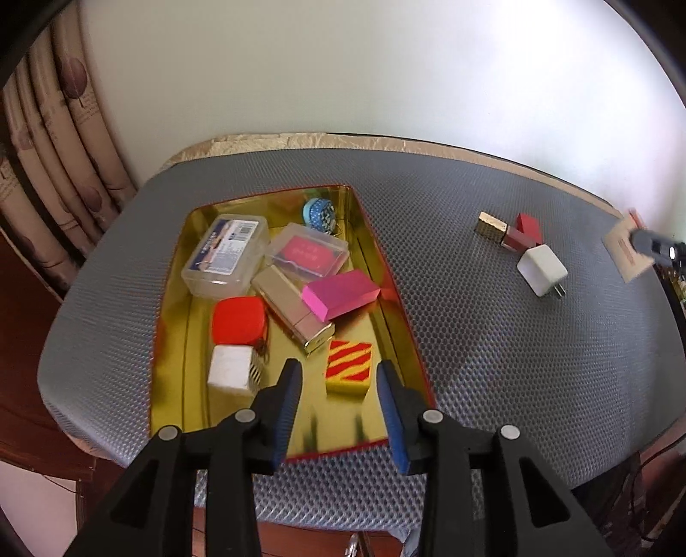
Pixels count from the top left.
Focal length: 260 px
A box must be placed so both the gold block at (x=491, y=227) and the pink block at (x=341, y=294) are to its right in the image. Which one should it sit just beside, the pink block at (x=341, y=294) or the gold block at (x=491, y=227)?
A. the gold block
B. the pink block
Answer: B
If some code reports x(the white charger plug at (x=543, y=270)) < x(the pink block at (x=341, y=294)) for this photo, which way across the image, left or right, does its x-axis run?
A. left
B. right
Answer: A
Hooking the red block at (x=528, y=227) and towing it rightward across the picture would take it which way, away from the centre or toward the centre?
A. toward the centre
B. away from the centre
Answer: B
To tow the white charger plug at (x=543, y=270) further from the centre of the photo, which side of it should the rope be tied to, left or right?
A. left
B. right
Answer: B
